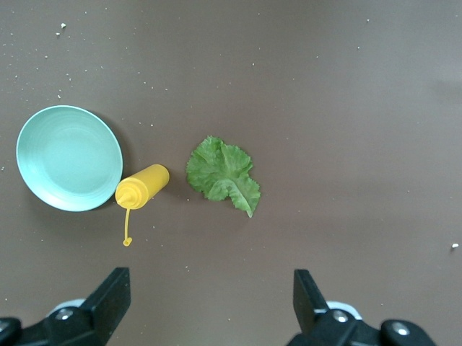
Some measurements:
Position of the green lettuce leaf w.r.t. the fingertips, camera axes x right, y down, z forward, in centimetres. (-0.7, -5.7, 36.6)
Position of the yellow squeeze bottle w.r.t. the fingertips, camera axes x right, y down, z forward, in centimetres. (-12.0, -4.2, 24.0)
